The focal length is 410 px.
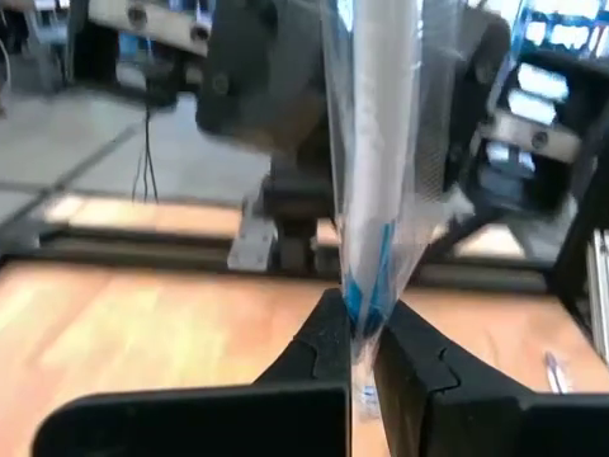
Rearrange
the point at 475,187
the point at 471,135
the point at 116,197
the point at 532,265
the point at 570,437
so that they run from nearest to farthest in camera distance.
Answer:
the point at 570,437
the point at 471,135
the point at 475,187
the point at 532,265
the point at 116,197

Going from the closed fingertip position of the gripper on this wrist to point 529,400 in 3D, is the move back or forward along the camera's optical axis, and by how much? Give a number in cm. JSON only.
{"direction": "back", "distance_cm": 7.4}

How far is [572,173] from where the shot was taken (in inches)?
5.88

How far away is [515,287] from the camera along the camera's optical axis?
1.720 feet

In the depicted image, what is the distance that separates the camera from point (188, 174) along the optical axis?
2.71 metres

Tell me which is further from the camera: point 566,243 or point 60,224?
point 60,224

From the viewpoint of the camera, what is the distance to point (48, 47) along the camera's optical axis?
12.844 ft

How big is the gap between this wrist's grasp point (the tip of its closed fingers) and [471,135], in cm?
7.1

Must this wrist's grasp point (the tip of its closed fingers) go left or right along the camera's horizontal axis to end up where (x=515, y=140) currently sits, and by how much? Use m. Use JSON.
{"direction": "right", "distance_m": 0.065}

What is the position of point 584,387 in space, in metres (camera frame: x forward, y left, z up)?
(0.405, -0.288, -0.164)

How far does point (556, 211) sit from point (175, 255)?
0.47 meters

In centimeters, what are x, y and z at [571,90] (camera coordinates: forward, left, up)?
(15.1, -10.1, 5.2)

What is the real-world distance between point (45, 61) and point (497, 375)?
15.934ft

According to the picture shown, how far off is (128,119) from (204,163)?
4.129 feet

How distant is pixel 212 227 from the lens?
623mm

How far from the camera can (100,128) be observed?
341.7 cm

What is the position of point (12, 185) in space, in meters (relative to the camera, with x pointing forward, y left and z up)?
(2.504, 1.740, 0.253)

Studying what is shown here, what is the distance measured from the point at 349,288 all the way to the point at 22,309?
0.49 meters

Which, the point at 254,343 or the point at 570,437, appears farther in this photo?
the point at 254,343

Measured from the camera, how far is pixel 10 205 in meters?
2.32

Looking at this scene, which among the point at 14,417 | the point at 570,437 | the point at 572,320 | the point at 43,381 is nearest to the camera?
the point at 570,437

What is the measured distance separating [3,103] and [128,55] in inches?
180.78

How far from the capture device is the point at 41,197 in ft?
7.95

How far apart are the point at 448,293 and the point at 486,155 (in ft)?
1.31

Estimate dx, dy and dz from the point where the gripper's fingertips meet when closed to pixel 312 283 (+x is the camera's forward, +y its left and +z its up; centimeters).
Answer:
(42.0, 0.4, -5.1)

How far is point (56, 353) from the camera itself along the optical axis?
41.3 cm
